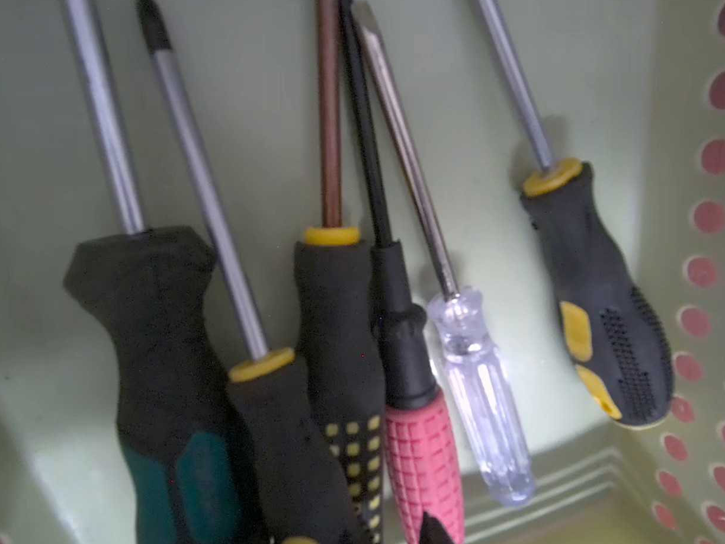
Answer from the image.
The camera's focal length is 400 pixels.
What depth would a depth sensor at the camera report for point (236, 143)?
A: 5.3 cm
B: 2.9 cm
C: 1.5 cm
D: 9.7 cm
D
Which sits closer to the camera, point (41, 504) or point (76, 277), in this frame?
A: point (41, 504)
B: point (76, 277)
B
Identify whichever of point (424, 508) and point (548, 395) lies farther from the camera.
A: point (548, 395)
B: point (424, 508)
A
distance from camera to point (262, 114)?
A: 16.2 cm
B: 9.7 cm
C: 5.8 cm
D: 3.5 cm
B
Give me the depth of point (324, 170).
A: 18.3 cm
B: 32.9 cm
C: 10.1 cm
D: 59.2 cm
C
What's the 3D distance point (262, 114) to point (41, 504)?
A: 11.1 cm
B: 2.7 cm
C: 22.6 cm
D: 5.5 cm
A
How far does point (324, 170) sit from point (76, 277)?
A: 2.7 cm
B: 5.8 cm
B
